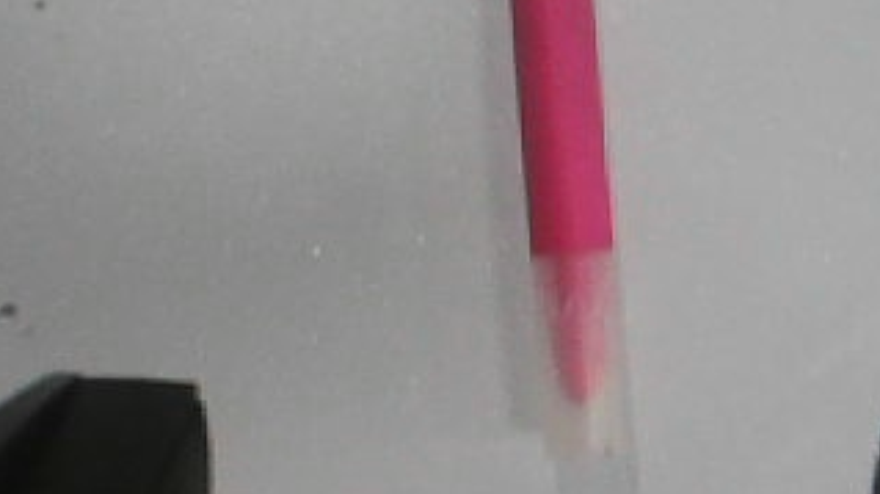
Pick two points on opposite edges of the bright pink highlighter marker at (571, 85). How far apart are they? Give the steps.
Real size ≈ 1.5 cm
Edge pixels: (520, 89), (600, 83)
Size in pixels = √((600 − 520)² + (89 − 83)²) = 80 px
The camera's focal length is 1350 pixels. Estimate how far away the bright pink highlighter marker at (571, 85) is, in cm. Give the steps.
Depth = focal length × real size ÷ size in pixels = 1350 × 1.5 ÷ 80 = 25.3 cm
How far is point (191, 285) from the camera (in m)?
0.252
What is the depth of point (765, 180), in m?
0.255
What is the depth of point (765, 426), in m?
0.251
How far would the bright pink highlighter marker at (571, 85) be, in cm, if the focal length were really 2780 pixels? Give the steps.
Depth = focal length × real size ÷ size in pixels = 2780 × 1.5 ÷ 80 = 52.1 cm
